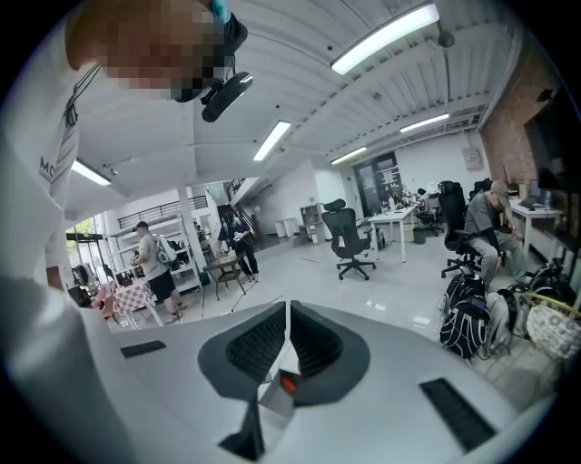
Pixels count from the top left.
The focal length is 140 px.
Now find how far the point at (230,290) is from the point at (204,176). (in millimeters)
approx 2678 mm

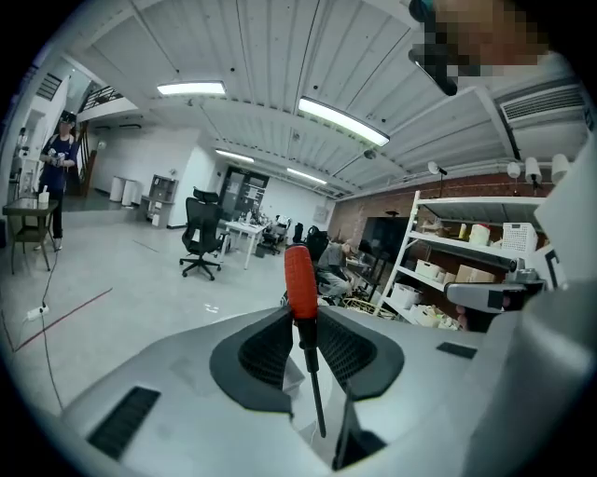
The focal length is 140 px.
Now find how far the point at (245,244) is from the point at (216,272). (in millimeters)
approx 1886 mm

